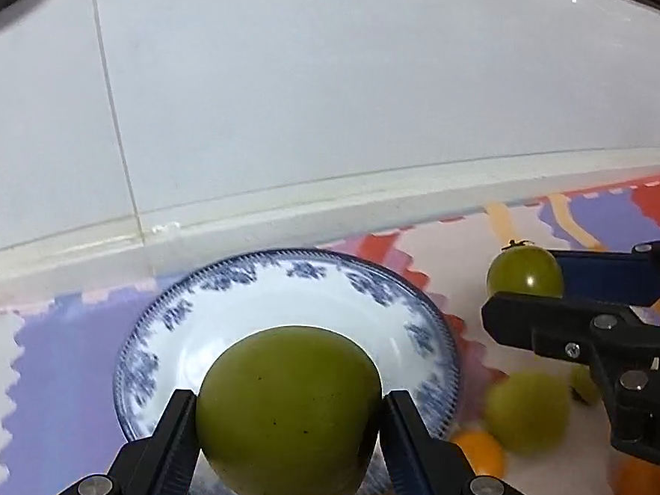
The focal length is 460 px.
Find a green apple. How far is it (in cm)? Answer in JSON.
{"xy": [288, 401], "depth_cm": 9.5}
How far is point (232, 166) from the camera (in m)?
0.340
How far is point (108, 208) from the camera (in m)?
0.328
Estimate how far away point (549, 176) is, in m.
0.416
